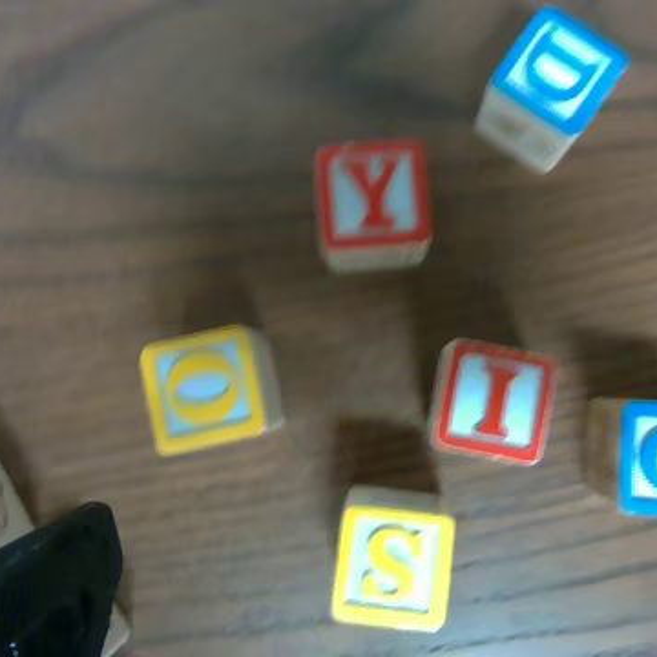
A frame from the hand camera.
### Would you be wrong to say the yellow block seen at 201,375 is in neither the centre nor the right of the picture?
no

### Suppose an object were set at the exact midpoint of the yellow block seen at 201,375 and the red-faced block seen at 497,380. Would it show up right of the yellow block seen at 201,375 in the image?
yes

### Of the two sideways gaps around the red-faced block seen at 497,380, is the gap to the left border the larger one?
yes

